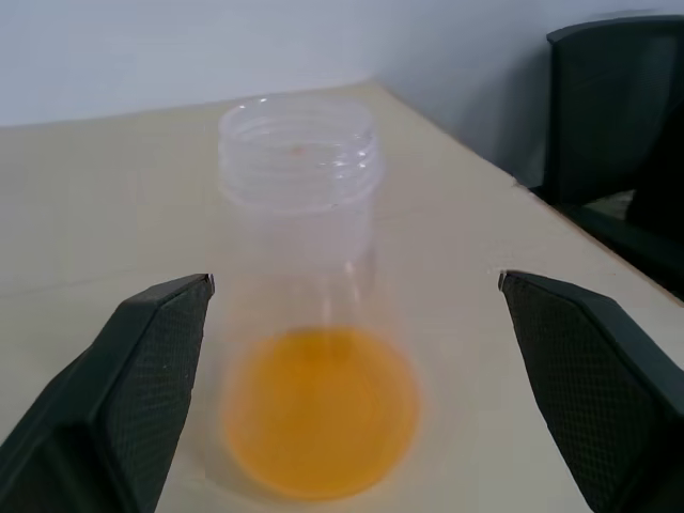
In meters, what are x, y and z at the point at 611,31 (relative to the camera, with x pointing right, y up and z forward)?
(0.518, 0.423, 0.783)

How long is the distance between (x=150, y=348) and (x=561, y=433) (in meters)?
0.073

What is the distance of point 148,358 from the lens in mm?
66

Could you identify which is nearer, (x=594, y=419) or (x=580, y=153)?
(x=594, y=419)

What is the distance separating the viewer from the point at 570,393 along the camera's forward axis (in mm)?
72

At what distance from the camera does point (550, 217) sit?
0.367 meters

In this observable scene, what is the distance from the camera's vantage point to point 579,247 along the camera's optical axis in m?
0.331

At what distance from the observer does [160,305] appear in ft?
0.244

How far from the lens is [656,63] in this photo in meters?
0.809

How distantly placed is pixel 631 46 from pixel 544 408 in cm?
98.3

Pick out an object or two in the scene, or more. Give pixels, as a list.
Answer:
- clear flask (305, 311)

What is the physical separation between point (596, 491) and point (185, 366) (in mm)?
75

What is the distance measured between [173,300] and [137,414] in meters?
0.023

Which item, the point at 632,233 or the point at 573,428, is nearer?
the point at 573,428

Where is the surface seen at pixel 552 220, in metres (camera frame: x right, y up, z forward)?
(0.187, 0.031, 0.364)

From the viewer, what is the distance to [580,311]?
71 mm

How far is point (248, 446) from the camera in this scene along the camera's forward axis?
201 millimetres

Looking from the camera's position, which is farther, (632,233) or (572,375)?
(632,233)
